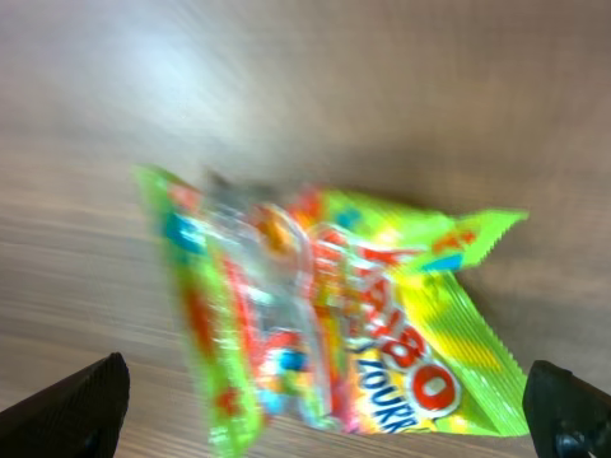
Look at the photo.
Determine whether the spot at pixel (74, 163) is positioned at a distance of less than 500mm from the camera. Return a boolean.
true
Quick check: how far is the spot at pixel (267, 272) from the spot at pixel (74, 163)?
126mm
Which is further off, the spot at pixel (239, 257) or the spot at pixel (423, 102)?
the spot at pixel (239, 257)
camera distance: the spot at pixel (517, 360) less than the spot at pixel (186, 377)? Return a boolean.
true
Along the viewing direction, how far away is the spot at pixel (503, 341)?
185mm
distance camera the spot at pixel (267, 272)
203mm
